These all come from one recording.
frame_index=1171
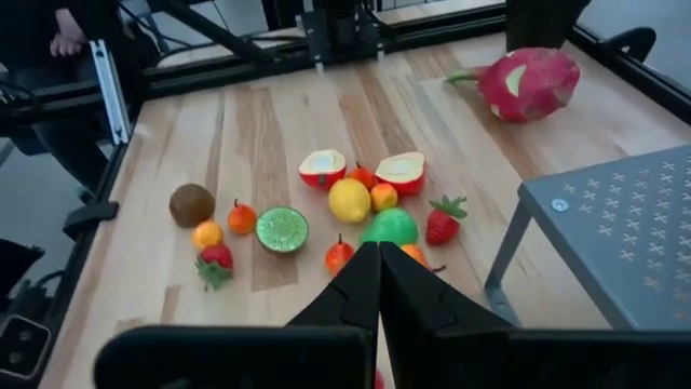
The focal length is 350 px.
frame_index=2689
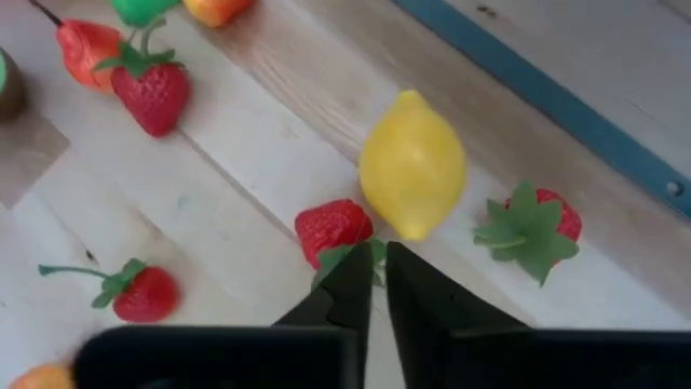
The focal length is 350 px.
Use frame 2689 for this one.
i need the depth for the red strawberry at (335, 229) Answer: The red strawberry at (335, 229) sits about 0.146 metres away.
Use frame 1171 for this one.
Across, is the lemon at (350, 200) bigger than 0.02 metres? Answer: Yes.
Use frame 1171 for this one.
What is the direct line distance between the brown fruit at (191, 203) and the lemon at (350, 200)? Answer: Approximately 0.178 metres.
